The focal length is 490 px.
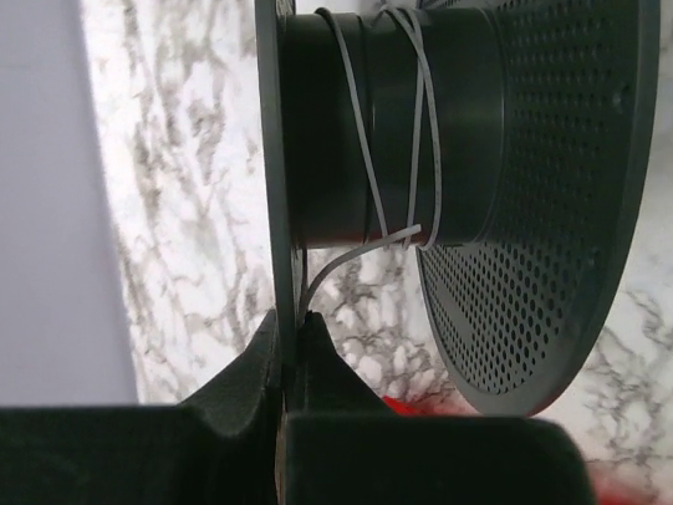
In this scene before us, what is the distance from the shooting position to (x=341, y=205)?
0.497ft

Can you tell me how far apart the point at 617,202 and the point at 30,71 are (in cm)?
50.4

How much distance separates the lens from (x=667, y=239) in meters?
0.235

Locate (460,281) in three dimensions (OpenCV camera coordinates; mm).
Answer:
(44, 10, 173)

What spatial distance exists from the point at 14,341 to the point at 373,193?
512mm

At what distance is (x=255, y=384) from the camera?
8.7 centimetres

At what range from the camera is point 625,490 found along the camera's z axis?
0.943ft

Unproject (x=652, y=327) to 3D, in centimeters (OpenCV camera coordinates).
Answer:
(16.1, 3.8, 25.1)

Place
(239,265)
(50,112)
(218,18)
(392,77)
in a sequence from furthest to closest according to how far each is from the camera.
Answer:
(50,112), (239,265), (218,18), (392,77)

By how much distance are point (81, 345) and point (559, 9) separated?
0.603m

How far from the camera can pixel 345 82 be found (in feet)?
0.461

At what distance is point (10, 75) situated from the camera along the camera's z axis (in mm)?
427

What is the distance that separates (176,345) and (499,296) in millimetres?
468

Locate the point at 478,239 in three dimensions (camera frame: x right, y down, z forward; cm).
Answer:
(4.6, -0.4, 16.1)

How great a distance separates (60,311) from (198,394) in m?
0.539

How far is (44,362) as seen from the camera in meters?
0.538

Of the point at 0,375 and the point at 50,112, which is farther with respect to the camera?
the point at 0,375

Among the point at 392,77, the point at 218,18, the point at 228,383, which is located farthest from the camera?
the point at 218,18

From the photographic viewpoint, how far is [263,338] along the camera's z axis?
115 millimetres

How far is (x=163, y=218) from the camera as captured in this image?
0.475 metres

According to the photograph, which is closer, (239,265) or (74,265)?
(239,265)

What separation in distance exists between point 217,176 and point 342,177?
0.284m

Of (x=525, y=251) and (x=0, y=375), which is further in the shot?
(x=0, y=375)
